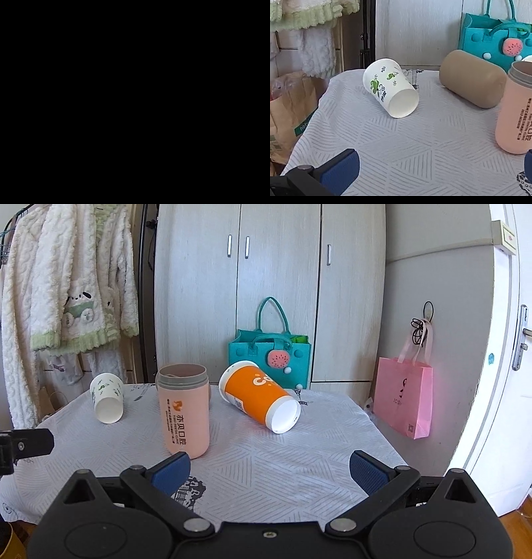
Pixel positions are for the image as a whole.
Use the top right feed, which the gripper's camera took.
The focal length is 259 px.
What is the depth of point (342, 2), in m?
0.867
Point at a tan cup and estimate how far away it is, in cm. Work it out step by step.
Pixel: (472, 83)
Edges: (463, 98), (482, 59)
Size in pixels = √((482 − 463)² + (98 − 59)²) = 43 px
Physical size ≈ 7.5 cm
Depth = focal length × physical size ÷ size in pixels = 259 × 7.5 ÷ 43 = 45.2 cm
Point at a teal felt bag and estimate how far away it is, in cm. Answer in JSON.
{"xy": [500, 38], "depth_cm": 87.6}
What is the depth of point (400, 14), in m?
0.994
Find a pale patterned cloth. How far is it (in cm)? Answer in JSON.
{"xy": [436, 147], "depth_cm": 33.3}
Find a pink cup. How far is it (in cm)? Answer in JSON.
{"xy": [523, 108], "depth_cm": 29.2}
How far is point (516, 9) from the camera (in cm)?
104.6
